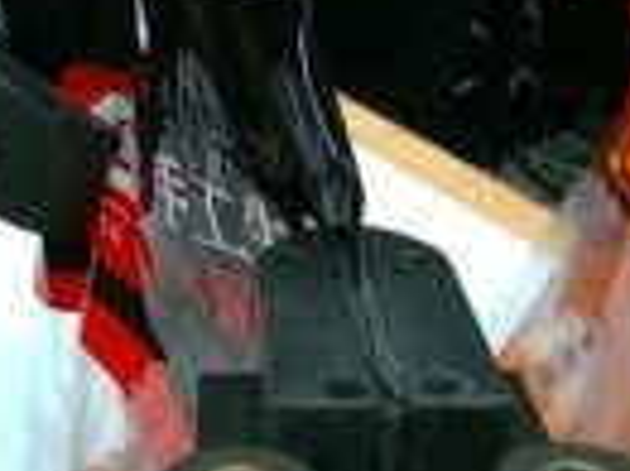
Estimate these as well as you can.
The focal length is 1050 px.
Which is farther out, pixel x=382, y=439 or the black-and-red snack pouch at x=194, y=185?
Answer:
My answer is the black-and-red snack pouch at x=194, y=185.
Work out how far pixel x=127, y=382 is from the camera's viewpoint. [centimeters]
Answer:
That's 15.6 cm.
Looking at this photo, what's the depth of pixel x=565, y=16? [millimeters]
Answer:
Estimated at 2141 mm.
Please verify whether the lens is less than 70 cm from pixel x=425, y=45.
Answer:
No.
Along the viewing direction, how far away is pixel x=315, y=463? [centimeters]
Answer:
Around 7.7 cm.
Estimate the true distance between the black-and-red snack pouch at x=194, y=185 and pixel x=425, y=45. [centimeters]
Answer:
171.8 cm
